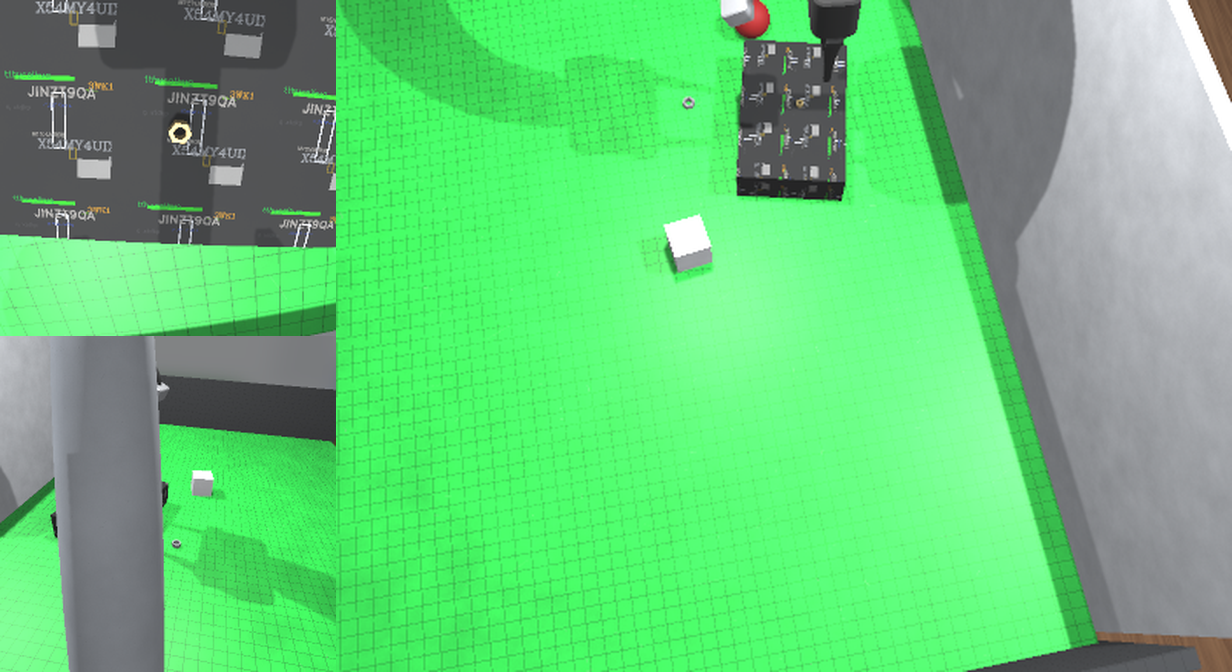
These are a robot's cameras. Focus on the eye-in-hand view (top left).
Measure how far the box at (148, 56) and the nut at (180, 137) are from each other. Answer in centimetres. Estimated: 4 cm.
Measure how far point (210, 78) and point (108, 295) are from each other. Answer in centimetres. Estimated: 19 cm.
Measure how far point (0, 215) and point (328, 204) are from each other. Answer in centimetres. Estimated: 18 cm.
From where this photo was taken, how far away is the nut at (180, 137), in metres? The nut at (180, 137) sits about 0.22 m away.
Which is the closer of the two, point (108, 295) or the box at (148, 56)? It's the box at (148, 56).
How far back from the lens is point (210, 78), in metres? Point (210, 78) sits about 0.21 m away.
